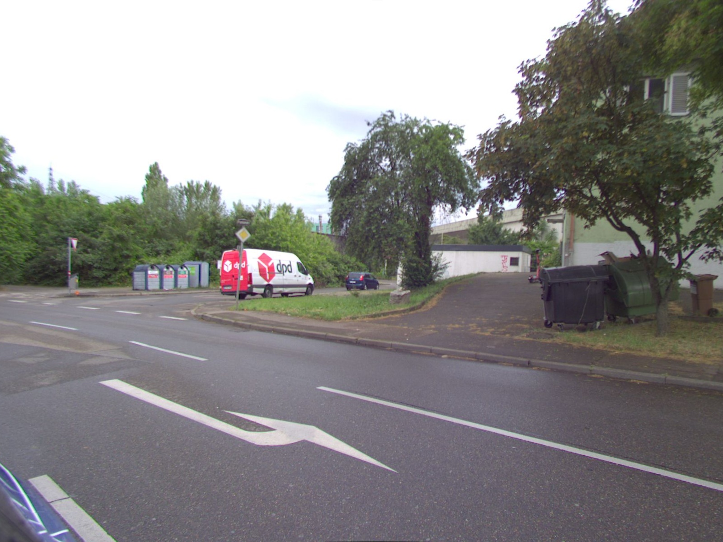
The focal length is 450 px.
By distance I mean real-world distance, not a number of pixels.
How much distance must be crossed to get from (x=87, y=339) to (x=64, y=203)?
39757mm

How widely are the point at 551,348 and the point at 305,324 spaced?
664cm

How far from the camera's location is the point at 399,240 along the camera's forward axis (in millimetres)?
15834

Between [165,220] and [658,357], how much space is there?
39346mm

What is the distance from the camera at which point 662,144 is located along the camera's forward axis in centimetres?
669

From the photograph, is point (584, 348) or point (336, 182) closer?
point (584, 348)

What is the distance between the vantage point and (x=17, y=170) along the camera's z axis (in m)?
32.4

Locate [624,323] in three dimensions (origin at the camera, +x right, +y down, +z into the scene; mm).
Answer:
(6003, 1154, 10052)

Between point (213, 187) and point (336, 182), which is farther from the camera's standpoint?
point (213, 187)

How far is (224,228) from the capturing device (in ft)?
123

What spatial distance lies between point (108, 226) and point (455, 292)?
110ft

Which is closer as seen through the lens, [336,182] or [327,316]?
[327,316]

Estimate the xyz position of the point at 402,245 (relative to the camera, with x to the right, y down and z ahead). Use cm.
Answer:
(148, -88, 1596)

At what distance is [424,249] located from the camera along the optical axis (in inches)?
735

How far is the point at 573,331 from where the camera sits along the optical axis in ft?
32.1

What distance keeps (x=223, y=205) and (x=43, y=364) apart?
39.6 metres

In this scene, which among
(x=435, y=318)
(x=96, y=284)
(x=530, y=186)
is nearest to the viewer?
(x=530, y=186)

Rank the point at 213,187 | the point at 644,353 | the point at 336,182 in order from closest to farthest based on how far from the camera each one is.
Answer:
the point at 644,353, the point at 336,182, the point at 213,187

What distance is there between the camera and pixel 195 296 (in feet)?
95.3

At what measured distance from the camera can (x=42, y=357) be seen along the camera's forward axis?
8.32 m

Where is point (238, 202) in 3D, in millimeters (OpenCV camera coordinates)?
(-12607, -6901, 46921)

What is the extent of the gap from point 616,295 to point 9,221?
3426 cm

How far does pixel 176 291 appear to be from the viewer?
3116 centimetres
